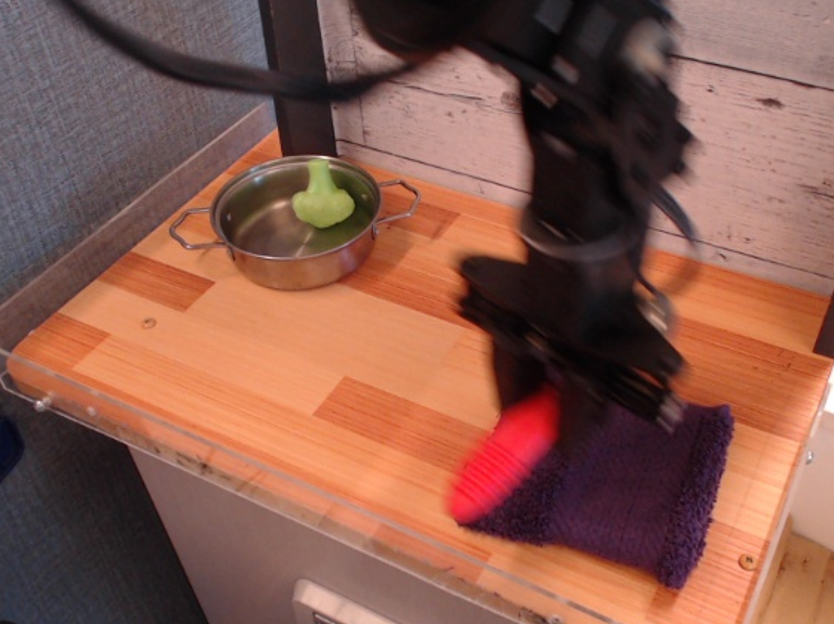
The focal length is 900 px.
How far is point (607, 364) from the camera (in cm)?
34.1
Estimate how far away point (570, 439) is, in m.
0.370
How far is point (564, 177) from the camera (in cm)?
29.3
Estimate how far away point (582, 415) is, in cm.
35.4
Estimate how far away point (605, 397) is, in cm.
35.5
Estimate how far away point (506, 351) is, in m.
0.362
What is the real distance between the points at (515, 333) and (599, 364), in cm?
3.8
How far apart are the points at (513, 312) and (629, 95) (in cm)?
12.2
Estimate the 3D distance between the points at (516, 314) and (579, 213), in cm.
7.2
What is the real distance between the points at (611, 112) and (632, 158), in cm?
2.8
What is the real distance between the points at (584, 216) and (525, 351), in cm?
8.2
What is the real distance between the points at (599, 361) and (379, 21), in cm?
18.0
